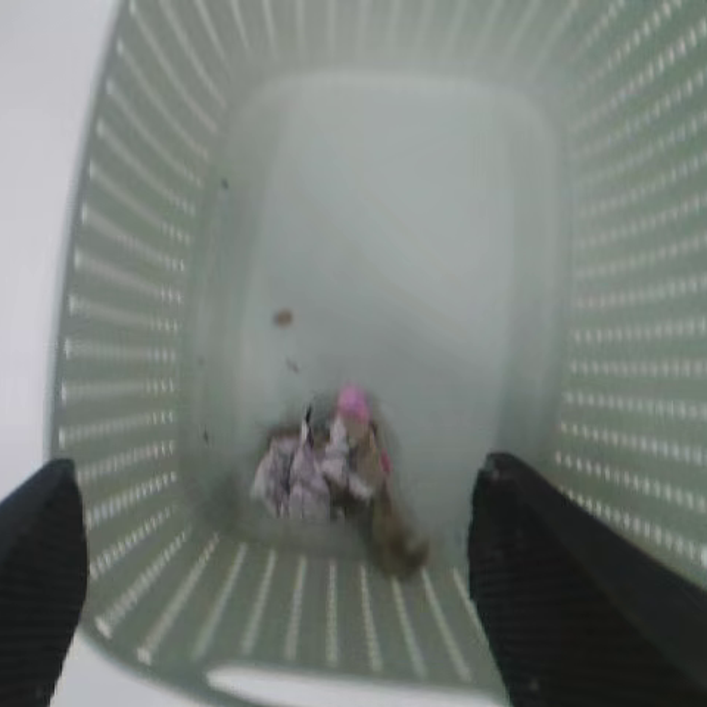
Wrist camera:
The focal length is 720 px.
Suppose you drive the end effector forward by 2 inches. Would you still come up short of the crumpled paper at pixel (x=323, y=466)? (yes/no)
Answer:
yes
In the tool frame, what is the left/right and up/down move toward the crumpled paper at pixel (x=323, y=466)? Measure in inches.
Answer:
0.7 inches right, 2.6 inches down
